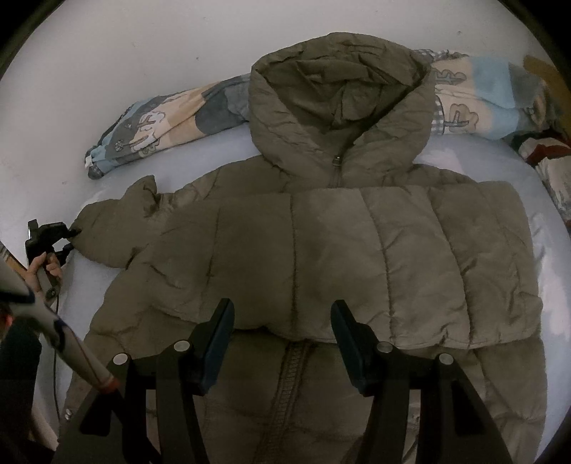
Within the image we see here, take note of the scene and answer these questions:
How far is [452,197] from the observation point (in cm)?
17.6

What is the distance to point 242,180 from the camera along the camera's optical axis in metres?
0.303

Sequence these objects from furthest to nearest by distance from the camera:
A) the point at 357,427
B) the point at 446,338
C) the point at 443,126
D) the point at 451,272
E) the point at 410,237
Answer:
1. the point at 443,126
2. the point at 410,237
3. the point at 451,272
4. the point at 446,338
5. the point at 357,427

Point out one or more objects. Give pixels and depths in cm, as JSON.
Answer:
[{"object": "olive puffer jacket", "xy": [321, 250], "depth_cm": 17.2}, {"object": "pale blue bed sheet", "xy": [221, 150], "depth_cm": 45.8}, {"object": "rolled patterned blanket", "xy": [171, 118], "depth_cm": 50.1}]

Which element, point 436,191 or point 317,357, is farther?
point 436,191

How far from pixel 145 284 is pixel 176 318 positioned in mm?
68

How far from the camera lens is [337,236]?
0.178 m

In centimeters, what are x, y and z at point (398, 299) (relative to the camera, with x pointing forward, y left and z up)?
(13.6, -8.2, -3.8)

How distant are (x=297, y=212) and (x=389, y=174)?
15.5cm

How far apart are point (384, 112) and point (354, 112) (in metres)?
0.055

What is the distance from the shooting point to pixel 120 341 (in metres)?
0.159

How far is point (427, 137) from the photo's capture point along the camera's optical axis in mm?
246

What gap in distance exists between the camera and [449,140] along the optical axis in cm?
33.4

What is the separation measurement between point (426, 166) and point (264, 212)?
252mm

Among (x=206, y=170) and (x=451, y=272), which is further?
(x=206, y=170)

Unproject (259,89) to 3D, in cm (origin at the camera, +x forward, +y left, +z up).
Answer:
(28.1, 3.4, 24.5)

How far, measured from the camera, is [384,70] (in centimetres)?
20.5

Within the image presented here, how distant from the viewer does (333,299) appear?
5.70 inches
